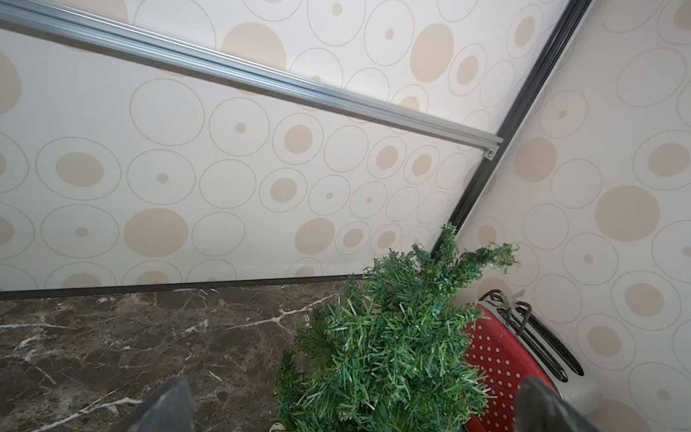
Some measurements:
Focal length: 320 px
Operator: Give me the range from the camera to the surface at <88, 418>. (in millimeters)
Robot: 442
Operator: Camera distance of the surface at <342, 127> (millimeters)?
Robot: 667
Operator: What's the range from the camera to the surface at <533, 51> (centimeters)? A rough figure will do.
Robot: 76
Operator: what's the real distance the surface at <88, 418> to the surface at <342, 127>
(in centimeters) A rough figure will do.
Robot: 58
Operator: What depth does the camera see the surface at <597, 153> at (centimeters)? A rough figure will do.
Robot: 68
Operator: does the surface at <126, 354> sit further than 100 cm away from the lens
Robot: No
